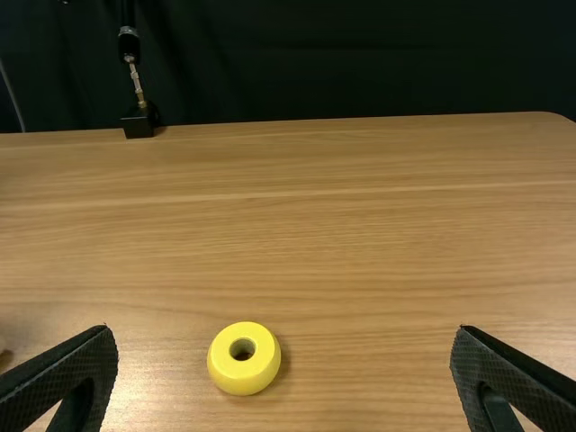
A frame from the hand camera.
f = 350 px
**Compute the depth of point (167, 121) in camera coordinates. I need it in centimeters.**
73.3

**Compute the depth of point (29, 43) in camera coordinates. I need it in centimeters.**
64.3

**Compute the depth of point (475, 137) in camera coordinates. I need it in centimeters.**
52.5

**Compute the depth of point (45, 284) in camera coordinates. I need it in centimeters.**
31.3

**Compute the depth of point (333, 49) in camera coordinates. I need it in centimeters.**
63.8

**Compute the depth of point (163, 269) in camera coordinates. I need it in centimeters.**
32.3

